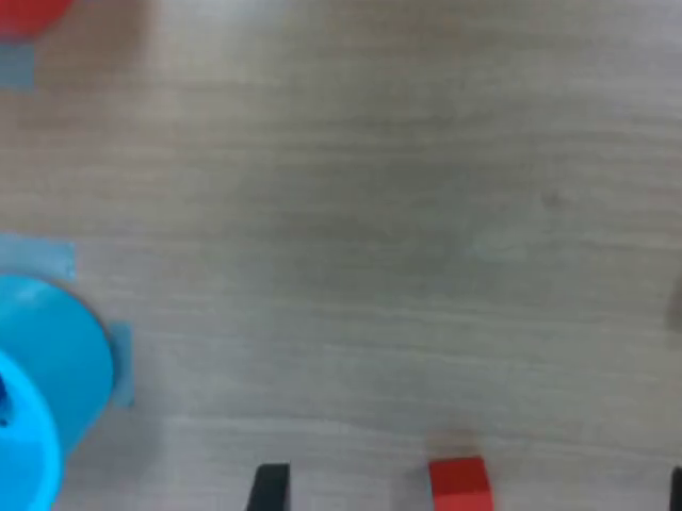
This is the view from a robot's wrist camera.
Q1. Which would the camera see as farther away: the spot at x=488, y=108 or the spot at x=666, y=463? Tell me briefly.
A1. I'd go with the spot at x=666, y=463.

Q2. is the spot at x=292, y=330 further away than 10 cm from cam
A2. Yes.

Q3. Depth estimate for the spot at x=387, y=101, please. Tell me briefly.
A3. Roughly 26.3 cm from the viewpoint.

